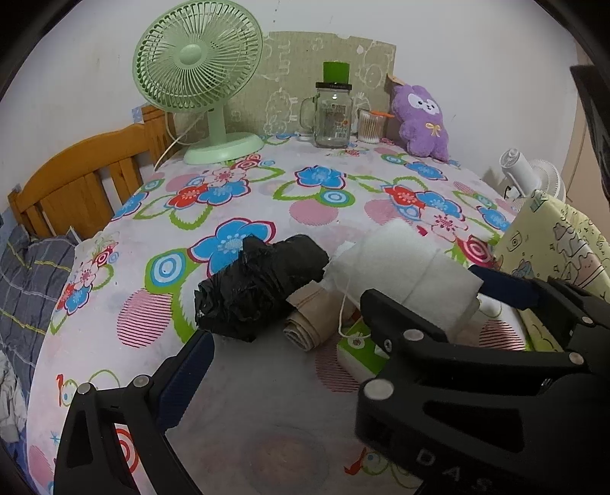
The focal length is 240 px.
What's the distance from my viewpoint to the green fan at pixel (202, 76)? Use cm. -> 24.0
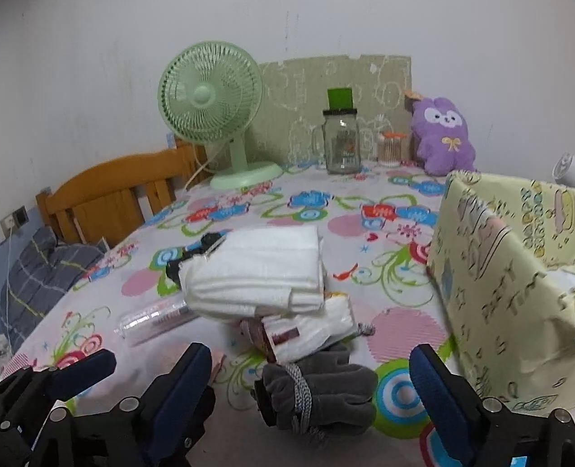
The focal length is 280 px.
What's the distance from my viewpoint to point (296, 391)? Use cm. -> 11.2
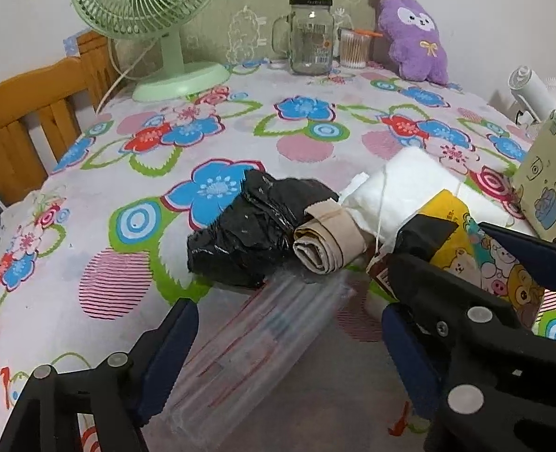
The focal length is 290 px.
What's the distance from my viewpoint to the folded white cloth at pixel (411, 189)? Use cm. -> 14.4
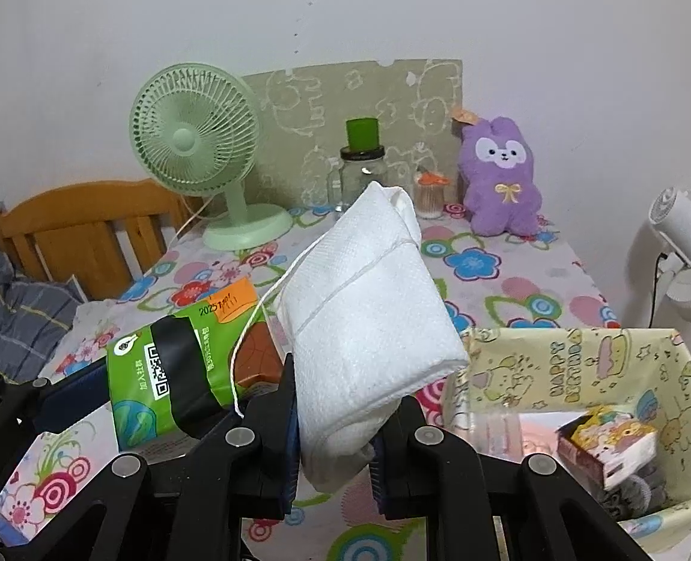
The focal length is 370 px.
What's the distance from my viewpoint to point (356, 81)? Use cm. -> 61.0
